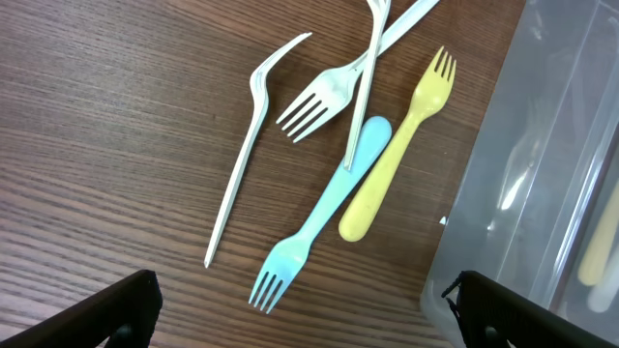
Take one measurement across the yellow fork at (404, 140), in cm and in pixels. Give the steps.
True size ≈ 15.6 cm
Opposite edges: (348, 240), (451, 59)
Size in the image = √((451 − 348)² + (240 − 59)²) = 208 px
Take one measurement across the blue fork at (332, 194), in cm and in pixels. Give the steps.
True size ≈ 15.9 cm
Opposite edges: (253, 305), (386, 120)
Size in the image = √((386 − 253)² + (305 − 120)²) = 228 px
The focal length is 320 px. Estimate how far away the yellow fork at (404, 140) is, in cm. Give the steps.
Depth = focal length × true size ÷ size in the image = 320 × 15.6 ÷ 208 = 24.0 cm
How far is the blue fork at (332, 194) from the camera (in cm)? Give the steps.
Depth = focal length × true size ÷ size in the image = 320 × 15.9 ÷ 228 = 22.3 cm
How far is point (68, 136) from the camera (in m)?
0.191
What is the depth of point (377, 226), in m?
0.237
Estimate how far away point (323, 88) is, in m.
0.204
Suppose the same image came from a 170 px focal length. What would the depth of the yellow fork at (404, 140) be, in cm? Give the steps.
Depth = focal length × true size ÷ size in the image = 170 × 15.6 ÷ 208 = 12.8 cm
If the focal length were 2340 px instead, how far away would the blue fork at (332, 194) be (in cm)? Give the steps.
Depth = focal length × true size ÷ size in the image = 2340 × 15.9 ÷ 228 = 163.2 cm
